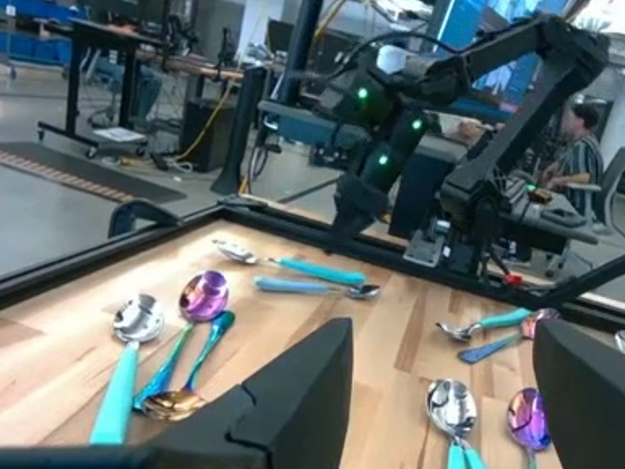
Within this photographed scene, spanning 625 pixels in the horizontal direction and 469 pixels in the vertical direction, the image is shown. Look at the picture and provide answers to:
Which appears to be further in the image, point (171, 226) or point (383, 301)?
point (171, 226)

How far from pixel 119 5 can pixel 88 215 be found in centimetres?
189.9

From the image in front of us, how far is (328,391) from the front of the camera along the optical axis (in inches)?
3.23

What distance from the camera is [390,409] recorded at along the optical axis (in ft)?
1.404

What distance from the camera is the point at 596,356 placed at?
7.8 centimetres

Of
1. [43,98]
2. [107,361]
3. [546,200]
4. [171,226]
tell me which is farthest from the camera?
[43,98]

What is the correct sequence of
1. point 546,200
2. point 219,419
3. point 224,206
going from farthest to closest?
1. point 546,200
2. point 224,206
3. point 219,419

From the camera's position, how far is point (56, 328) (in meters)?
0.465

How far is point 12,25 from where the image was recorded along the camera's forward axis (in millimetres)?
5185

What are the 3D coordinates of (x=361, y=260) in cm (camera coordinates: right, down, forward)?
(7.4, 3.8, 77.6)

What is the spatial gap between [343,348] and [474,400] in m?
0.420

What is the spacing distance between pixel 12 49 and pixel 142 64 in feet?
4.846

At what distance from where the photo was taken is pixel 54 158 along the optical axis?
4214mm

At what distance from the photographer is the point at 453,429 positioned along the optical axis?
403 millimetres

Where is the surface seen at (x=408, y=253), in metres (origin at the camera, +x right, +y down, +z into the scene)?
(0.146, 0.029, 0.786)

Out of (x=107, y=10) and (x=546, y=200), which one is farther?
(x=107, y=10)

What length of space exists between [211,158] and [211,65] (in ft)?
2.819

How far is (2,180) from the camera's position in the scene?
3.529 meters

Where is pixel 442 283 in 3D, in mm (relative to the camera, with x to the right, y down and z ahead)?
(190, 71, 748)

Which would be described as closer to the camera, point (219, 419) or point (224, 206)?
point (219, 419)

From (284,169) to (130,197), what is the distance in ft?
5.078

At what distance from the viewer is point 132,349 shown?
17.11 inches

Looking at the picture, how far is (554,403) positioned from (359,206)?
529 mm
